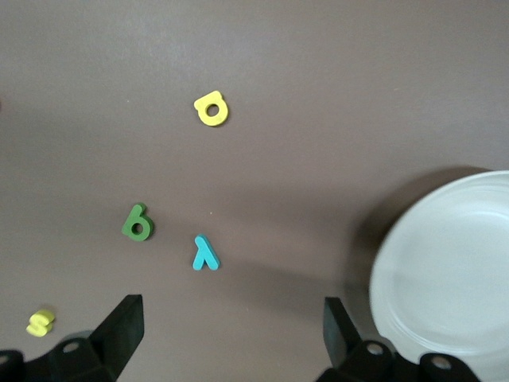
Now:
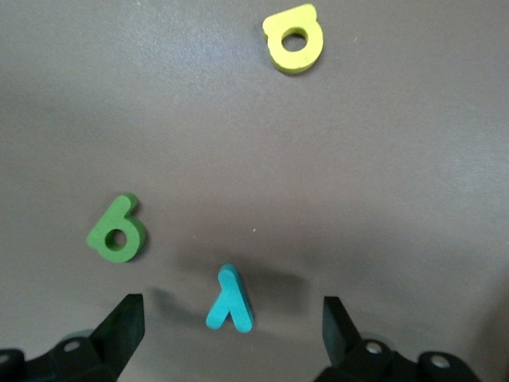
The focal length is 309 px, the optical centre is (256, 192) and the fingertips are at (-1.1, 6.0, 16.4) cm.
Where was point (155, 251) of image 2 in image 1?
[159, 232]
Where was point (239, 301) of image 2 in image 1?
[209, 253]
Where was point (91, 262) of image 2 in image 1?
[125, 243]
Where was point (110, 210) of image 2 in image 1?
[132, 213]
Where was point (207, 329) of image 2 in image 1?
[194, 270]
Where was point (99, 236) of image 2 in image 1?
[128, 228]
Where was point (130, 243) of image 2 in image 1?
[145, 229]
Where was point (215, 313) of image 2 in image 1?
[197, 262]
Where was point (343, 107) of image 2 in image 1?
[246, 141]
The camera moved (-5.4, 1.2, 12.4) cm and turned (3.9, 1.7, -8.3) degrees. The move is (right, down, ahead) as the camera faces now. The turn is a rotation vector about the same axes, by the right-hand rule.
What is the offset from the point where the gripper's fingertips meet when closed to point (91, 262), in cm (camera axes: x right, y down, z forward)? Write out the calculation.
Same point in image 1: (125, 243)
Lens distortion: small
Corrected for the turn = (125, 243) rotated by (-3.9, -1.7, 8.3) degrees = (105, 245)
Shift in y = 245 - 262 = -17 px
Pixels from centre = 245 - 192 = 53 px
Depth = (focal length · move down - pixels from centre · move ahead) / shift = (309 · 1.2 - 53 · 12.4) / (-17) = (370.8 - 657.2) / (-17) = -286.4 / (-17) = 16.8 cm
Right of the camera = (x - centre x) · depth / focal length = (91 - 256) · 16.8 / 309 = -9.0 cm
Down from the camera = (y - centre y) · depth / focal length = (262 - 192) · 16.8 / 309 = 3.8 cm
From the fingertips = (right, down, depth) - fingertips = (-9.0, 3.8, 16.8) - (-1.1, 6.0, 16.4) = (-7.9, -2.2, 0.4) cm
Between the fingers? no
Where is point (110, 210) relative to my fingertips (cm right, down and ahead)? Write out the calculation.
Same point in image 1: (132, 213)
Lens distortion: small
Corrected for the turn = (132, 213) rotated by (-3.9, -1.7, 8.3) degrees = (117, 215)
Shift in x = 117 - 110 = 7 px, too small to triangulate
Depth ≈ 14.9 cm
Right of the camera = (x - centre x) · depth / focal length = (110 - 256) · 14.9 / 309 = -7.0 cm
Down from the camera = (y - centre y) · depth / focal length = (210 - 192) · 14.9 / 309 = 0.9 cm
From the fingertips = (right, down, depth) - fingertips = (-7.0, 0.9, 14.9) - (-1.1, 6.0, 16.4) = (-5.9, -5.1, -1.5) cm
Between the fingers? no
